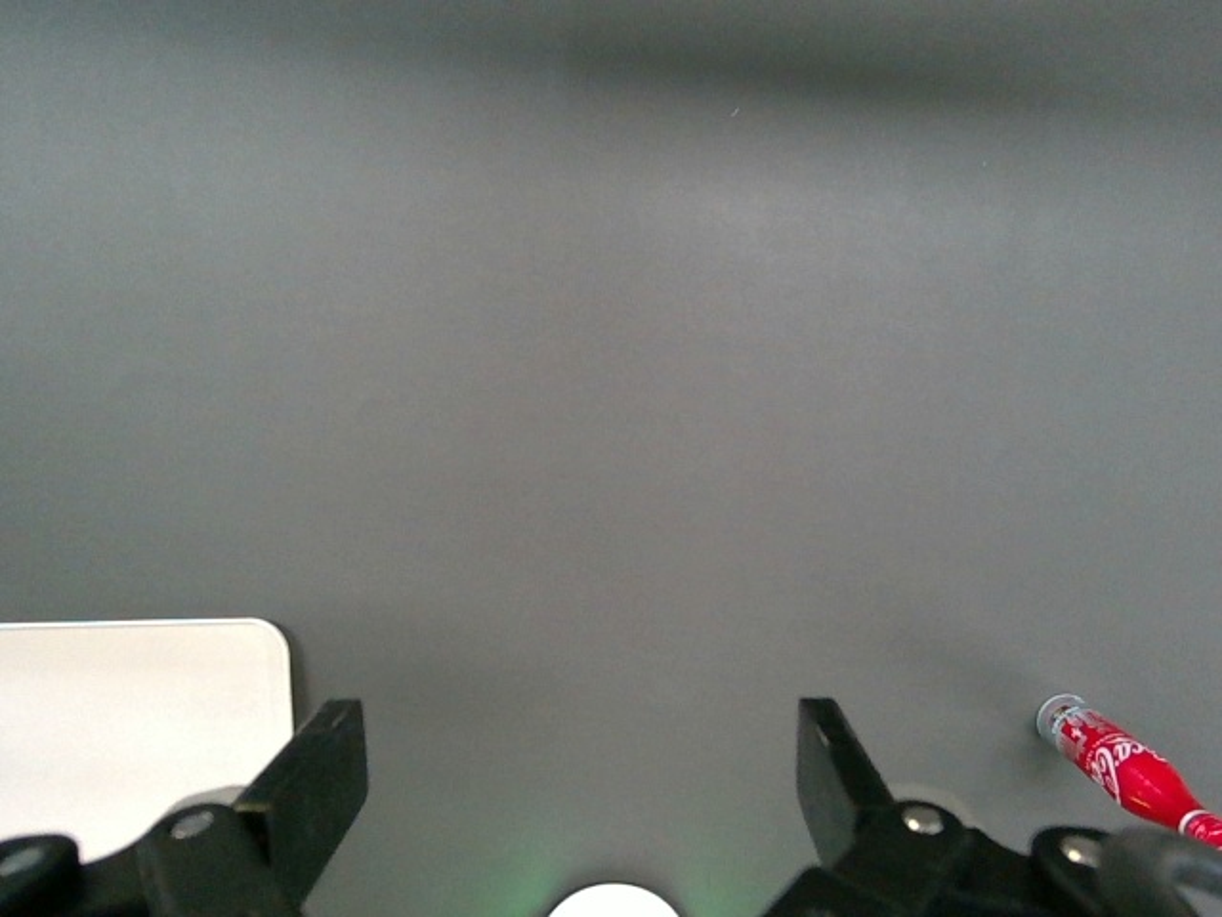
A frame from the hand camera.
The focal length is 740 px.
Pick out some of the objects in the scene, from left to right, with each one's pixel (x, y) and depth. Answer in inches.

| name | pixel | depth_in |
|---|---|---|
| white rectangular tray | [105, 728] | 26.1 |
| red coca-cola bottle | [1138, 778] | 22.4 |

